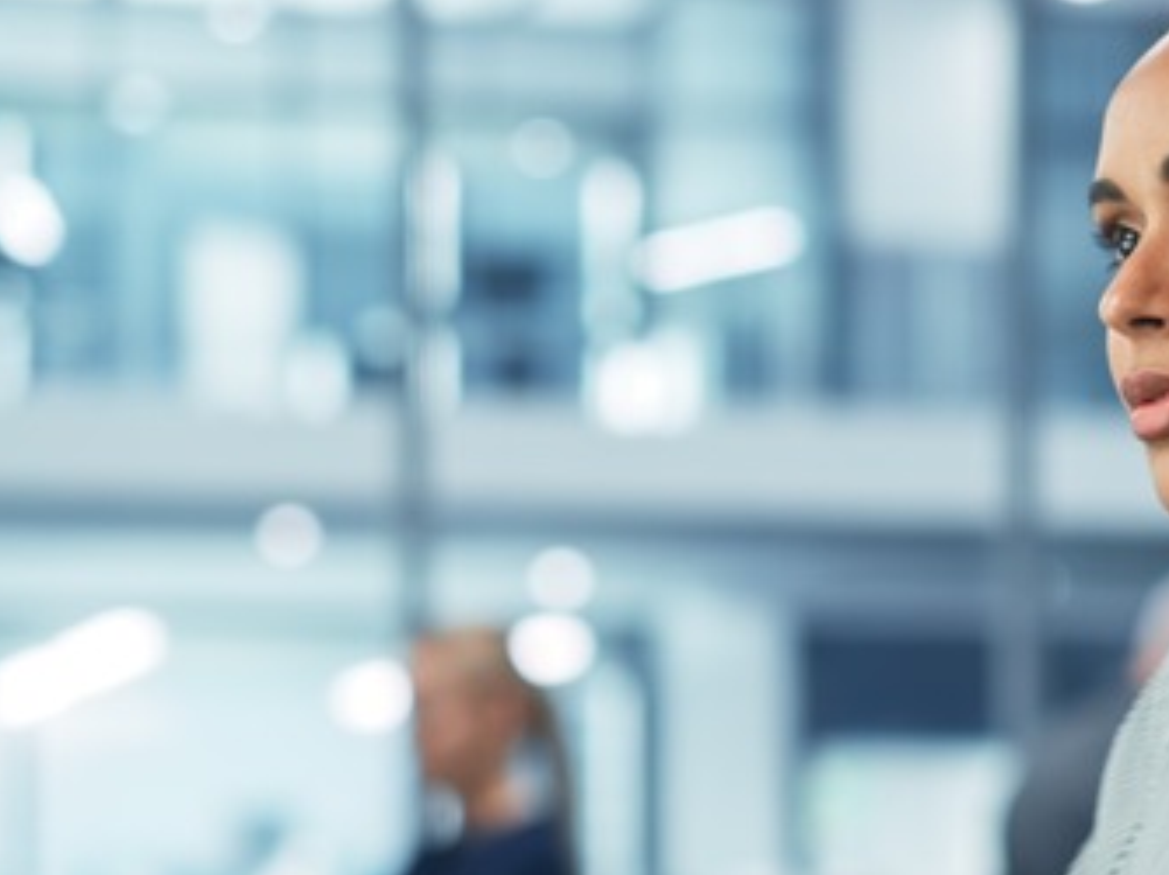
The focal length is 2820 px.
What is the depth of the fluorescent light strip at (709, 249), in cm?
576.2
